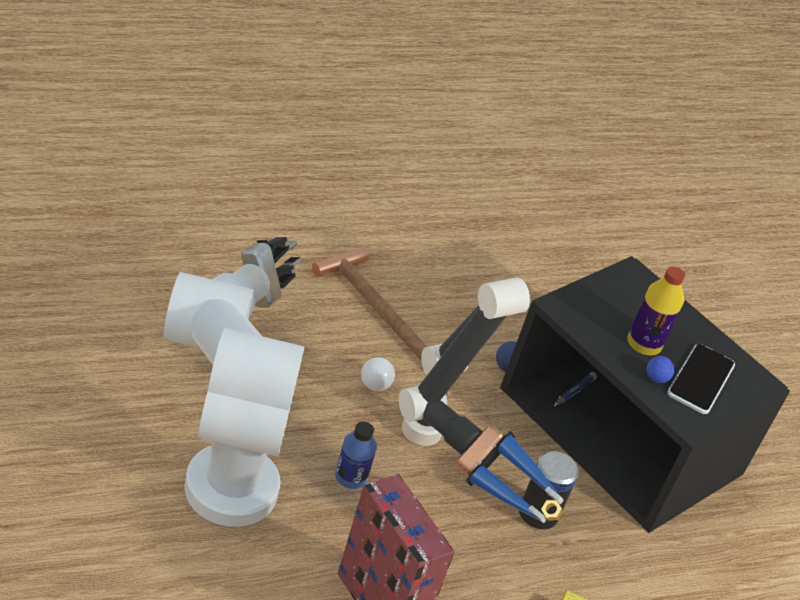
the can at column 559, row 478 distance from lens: 7 ft
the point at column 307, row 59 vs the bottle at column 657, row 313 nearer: The bottle at column 657, row 313
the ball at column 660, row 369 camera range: 7 ft
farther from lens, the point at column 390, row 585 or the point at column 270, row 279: The point at column 270, row 279
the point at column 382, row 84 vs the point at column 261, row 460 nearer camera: The point at column 261, row 460
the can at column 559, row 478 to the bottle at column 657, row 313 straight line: 1 ft
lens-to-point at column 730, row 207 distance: 10 ft
